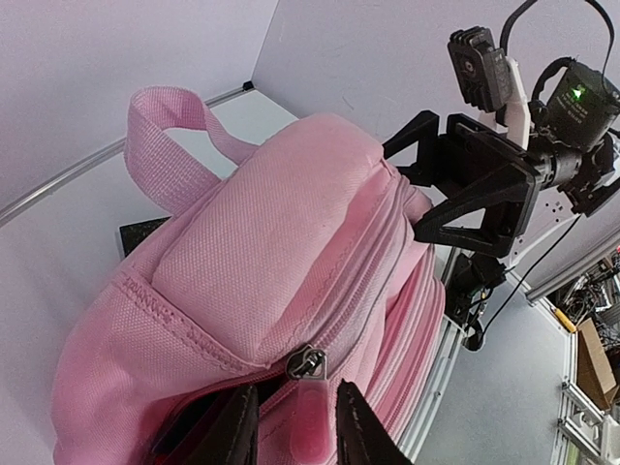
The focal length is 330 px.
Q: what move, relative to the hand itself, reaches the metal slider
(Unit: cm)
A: right 0 cm, up 0 cm and forward 1 cm
